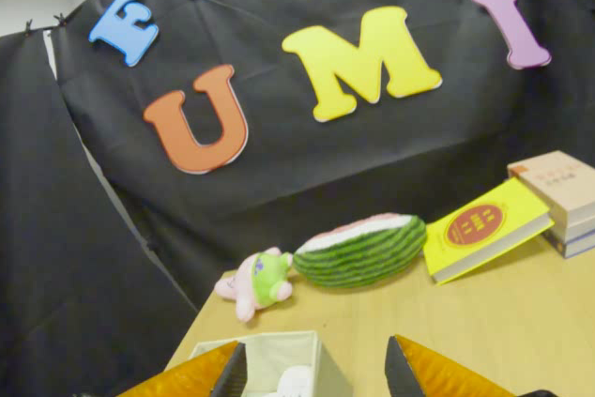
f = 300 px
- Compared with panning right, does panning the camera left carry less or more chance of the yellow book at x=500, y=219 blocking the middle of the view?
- less
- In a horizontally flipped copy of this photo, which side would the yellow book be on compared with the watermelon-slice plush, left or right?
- left
